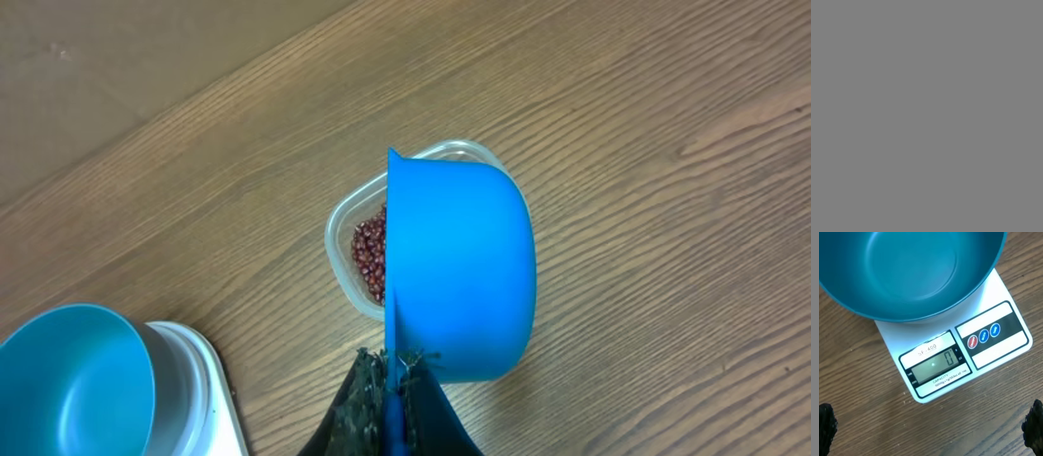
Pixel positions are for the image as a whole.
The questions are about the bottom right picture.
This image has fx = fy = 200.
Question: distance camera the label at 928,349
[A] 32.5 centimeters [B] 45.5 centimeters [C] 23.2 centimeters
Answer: C

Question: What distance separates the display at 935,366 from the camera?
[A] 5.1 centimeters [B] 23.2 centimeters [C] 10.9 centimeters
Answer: B

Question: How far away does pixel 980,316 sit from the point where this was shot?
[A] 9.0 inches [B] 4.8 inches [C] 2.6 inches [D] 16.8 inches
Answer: A

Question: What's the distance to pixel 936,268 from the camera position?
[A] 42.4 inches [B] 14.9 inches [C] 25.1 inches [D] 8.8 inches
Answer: D

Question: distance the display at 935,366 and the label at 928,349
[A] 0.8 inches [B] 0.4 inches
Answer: A

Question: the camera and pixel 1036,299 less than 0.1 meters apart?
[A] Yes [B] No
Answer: B

